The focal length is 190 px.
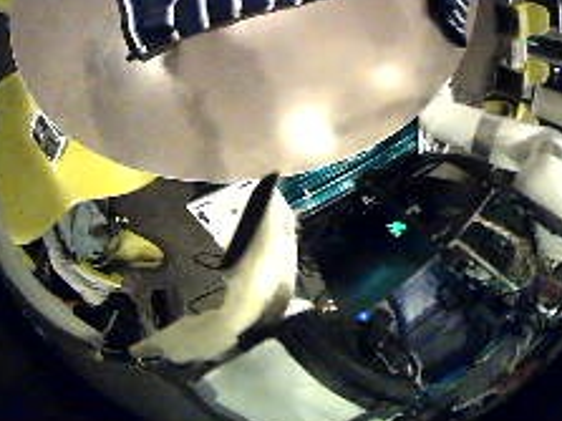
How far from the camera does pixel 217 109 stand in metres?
0.16

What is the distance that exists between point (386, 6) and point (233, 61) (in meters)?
0.19

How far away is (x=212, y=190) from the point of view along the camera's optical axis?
0.29m

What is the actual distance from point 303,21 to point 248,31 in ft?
0.18

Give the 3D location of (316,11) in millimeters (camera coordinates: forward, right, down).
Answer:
(106, 29, -177)

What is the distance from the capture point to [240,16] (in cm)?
9.9

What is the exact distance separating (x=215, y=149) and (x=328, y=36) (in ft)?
0.55

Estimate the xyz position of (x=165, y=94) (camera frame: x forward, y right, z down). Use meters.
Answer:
(0.138, -0.110, -0.090)

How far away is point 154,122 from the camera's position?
0.504 ft

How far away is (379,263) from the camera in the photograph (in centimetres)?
33.3

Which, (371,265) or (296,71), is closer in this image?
(296,71)

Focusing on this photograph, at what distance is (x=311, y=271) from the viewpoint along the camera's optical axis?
472 mm

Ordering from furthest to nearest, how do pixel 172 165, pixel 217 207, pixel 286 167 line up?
pixel 217 207 → pixel 286 167 → pixel 172 165

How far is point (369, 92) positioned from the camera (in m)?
0.18

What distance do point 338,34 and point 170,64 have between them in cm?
17.0

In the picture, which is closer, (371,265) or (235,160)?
(235,160)

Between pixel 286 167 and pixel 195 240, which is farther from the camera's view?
pixel 195 240

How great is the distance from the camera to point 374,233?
1.279ft

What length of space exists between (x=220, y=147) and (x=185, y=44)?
0.10 meters

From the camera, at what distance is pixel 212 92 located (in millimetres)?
146

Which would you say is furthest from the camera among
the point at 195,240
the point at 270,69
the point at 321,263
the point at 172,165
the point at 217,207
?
the point at 195,240

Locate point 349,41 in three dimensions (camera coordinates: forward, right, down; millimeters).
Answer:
(133, 70, -167)

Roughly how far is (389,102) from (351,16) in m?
0.13
